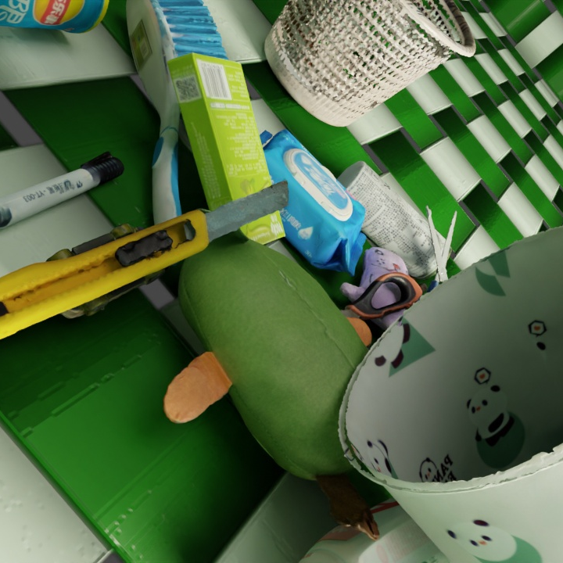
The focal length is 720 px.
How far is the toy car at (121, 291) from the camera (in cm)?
46.0
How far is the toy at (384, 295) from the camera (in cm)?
72.0
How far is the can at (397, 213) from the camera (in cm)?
80.1
